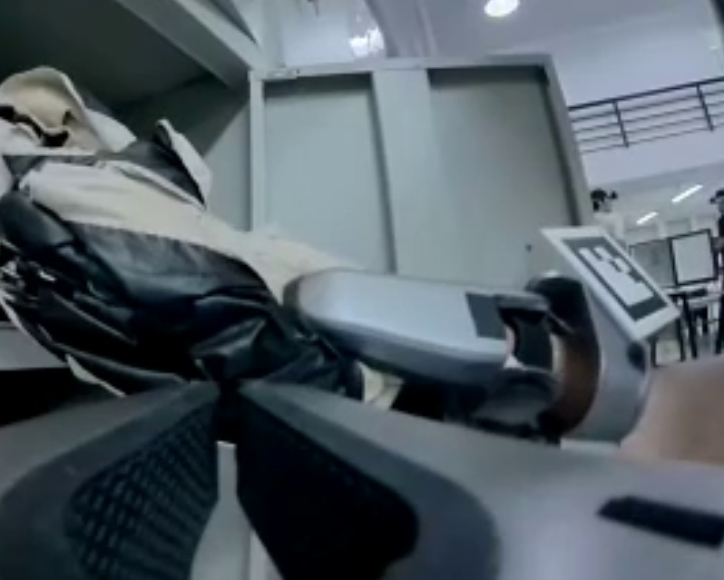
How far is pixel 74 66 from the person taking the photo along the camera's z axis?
0.780ft

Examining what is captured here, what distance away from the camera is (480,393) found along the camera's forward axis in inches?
6.87

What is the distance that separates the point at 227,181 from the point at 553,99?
0.268 meters

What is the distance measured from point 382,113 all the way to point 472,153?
75 mm

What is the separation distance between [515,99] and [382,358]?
0.257 meters

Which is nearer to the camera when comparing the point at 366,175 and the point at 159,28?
the point at 159,28

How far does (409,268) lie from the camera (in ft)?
0.979

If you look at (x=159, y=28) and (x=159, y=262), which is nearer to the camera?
(x=159, y=262)

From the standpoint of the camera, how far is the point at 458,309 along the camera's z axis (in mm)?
166

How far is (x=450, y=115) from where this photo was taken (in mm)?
309

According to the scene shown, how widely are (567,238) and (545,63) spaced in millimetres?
177

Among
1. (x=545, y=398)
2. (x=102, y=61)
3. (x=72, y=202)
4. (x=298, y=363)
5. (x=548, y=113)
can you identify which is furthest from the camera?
(x=548, y=113)

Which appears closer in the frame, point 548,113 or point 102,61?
point 102,61

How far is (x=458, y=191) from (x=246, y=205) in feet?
0.519

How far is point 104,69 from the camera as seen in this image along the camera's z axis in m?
0.253

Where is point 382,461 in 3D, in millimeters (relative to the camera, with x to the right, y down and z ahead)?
(5, 32, 81)

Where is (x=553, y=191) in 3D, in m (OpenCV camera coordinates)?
(0.148, -0.068, 0.314)

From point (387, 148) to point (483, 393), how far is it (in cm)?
19.0

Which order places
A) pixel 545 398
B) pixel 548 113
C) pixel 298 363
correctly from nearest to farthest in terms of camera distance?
pixel 298 363, pixel 545 398, pixel 548 113

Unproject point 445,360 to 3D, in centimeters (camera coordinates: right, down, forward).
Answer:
(3.0, 2.6, 15.9)

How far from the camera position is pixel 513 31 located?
3.036 metres

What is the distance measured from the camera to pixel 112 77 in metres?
0.267

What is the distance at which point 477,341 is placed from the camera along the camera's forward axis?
16.1 centimetres
